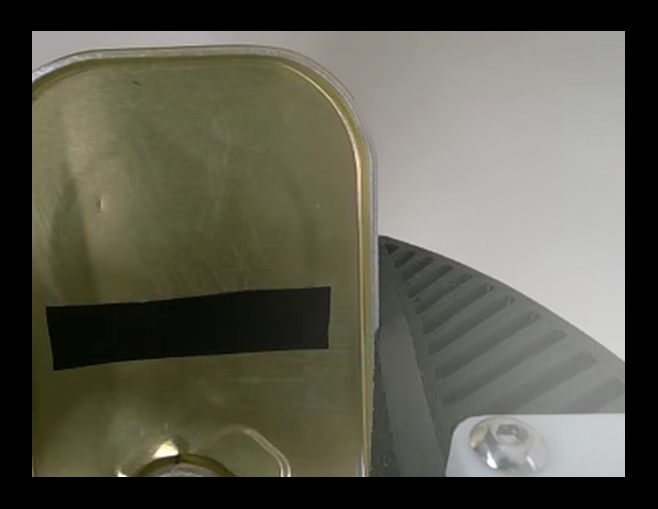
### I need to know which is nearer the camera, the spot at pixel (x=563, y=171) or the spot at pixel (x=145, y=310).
The spot at pixel (x=145, y=310).

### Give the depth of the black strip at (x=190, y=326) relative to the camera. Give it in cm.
Approx. 9.2 cm.

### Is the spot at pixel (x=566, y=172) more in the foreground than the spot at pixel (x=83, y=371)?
No.

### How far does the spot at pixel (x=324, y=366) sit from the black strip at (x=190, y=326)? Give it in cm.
Approx. 2.0 cm.

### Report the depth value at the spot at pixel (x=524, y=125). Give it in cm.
Approx. 24.6 cm.

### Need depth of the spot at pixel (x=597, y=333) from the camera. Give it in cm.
Approx. 25.6 cm.

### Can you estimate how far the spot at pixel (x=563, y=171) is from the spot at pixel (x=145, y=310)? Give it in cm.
Approx. 19.8 cm.

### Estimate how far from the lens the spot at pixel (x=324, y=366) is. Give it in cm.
Approx. 9.6 cm.

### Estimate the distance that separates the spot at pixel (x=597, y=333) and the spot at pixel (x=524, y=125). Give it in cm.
Approx. 8.3 cm.

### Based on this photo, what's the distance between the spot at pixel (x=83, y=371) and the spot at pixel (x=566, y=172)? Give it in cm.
Approx. 20.7 cm.

